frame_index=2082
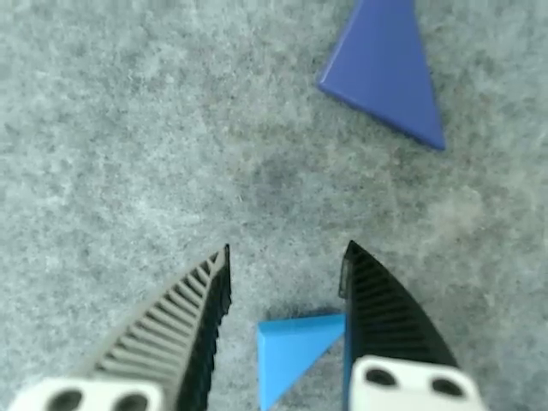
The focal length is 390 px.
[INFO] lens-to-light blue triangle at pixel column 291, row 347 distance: 14.1 centimeters.
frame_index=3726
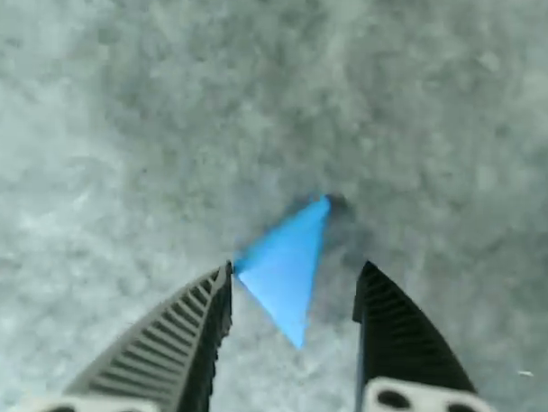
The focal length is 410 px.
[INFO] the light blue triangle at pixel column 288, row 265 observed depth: 11.8 centimeters.
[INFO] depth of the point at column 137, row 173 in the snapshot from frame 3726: 11.6 centimeters.
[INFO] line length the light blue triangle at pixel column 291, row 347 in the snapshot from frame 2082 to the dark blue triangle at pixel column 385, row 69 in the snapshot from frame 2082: 10.0 centimeters.
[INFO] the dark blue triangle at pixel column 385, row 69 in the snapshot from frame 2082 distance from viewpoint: 12.2 centimeters.
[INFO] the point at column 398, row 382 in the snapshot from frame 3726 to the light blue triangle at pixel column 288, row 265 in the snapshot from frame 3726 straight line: 4.9 centimeters.
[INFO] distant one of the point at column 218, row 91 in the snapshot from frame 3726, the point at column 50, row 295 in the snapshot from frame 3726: The point at column 50, row 295 in the snapshot from frame 3726.
